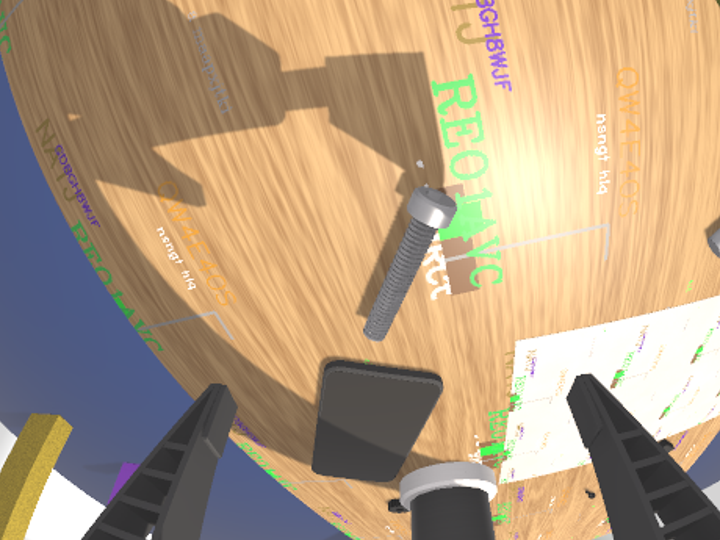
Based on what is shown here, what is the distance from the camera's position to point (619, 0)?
3.58 inches

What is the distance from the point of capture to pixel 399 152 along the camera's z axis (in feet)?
0.46

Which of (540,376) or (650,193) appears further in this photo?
(540,376)

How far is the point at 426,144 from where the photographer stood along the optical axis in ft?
0.45

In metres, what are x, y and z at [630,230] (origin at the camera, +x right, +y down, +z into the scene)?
(0.134, -0.020, 0.147)

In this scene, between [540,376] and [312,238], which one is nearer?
[312,238]

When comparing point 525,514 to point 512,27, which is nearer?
point 512,27

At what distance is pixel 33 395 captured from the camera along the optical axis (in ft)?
5.44

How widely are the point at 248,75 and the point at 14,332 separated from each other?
218.1cm

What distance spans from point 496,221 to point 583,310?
3.19 inches

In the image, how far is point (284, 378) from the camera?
0.22m

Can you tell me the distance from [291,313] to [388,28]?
0.14m

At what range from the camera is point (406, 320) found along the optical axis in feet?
0.61

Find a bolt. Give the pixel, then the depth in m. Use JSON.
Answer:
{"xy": [409, 257], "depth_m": 0.147}

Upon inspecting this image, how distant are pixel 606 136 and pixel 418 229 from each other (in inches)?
3.66

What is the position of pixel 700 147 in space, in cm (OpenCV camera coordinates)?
(16.5, -6.3, 11.7)

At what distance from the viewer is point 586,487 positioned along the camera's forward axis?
32.4 centimetres

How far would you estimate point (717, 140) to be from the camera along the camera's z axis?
11.2 centimetres

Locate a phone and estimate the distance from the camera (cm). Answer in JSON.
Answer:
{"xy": [370, 418], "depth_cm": 22.3}
